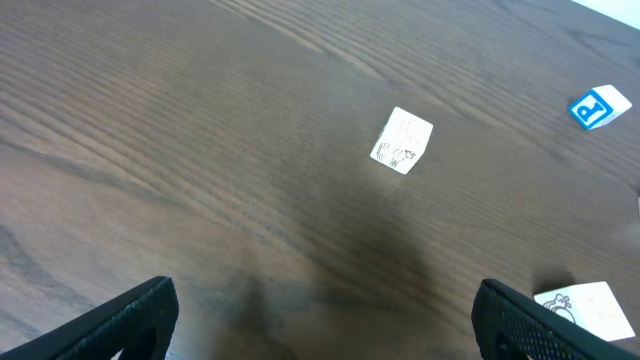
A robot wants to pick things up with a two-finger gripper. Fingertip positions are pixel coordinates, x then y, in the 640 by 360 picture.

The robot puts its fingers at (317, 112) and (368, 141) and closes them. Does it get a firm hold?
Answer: No

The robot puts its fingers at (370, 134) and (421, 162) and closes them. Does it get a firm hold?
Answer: Yes

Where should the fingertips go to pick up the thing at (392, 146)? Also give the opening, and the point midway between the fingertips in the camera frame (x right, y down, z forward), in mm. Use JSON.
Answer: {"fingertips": [[363, 132], [426, 165]], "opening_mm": 53, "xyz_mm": [54, -23, 241]}

